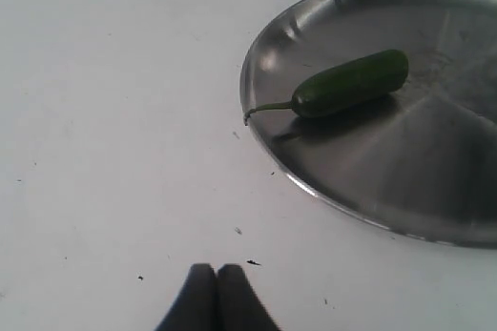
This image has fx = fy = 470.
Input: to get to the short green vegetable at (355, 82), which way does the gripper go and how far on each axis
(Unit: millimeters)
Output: 89 right, 22 up, 194 forward
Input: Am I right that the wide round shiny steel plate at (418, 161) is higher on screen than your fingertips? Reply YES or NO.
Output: YES
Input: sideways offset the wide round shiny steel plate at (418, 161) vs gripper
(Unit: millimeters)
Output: 118 right
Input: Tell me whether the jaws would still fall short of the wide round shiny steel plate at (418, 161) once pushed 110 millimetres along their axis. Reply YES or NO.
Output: YES
